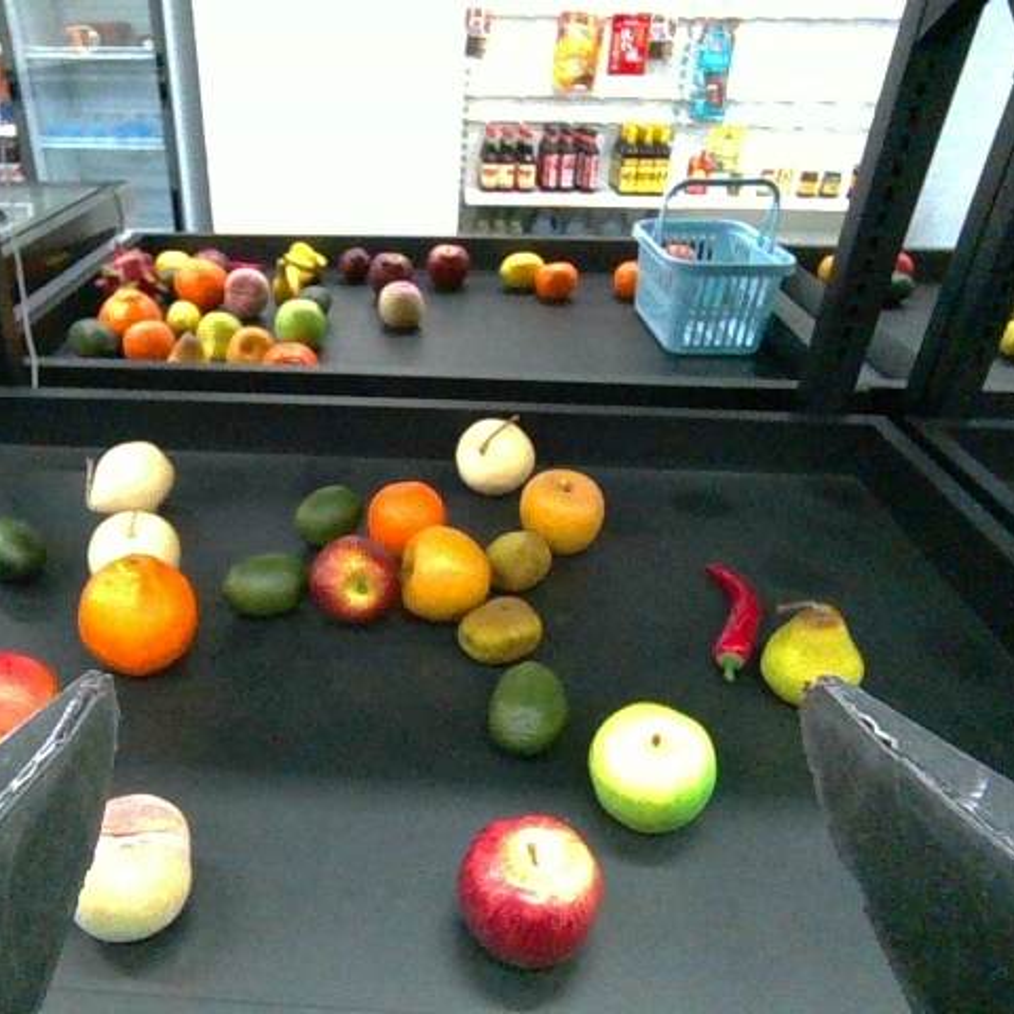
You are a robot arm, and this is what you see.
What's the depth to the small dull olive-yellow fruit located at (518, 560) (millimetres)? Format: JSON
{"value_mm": 793}
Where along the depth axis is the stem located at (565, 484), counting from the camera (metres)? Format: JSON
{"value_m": 0.86}
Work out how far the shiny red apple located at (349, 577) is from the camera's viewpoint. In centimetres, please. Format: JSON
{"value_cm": 73}
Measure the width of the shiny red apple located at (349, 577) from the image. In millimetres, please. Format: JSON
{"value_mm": 76}
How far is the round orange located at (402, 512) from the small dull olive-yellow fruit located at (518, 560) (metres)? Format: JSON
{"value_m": 0.12}
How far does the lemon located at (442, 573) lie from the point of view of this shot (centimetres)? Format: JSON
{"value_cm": 73}
